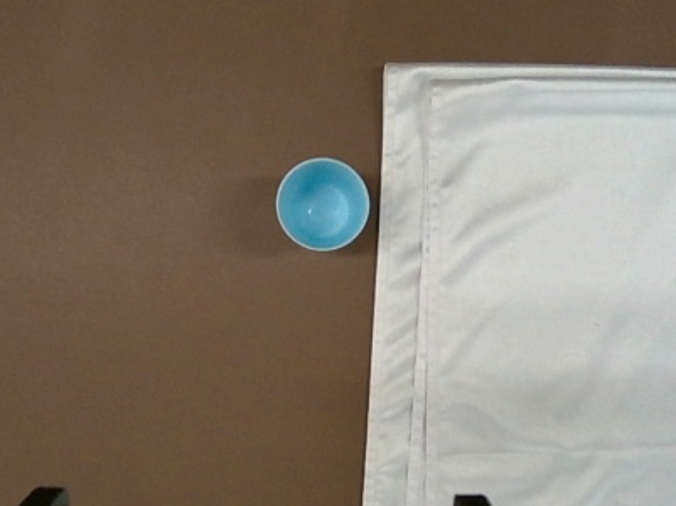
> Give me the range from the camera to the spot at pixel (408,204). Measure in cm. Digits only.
62.7
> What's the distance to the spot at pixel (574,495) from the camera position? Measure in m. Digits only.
0.629
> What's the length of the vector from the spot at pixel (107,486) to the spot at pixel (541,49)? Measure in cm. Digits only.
59.1
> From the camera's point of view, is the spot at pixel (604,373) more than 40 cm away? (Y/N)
Y
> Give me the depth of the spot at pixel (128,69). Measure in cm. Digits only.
62.1
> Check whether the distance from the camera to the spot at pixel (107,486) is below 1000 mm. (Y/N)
Y
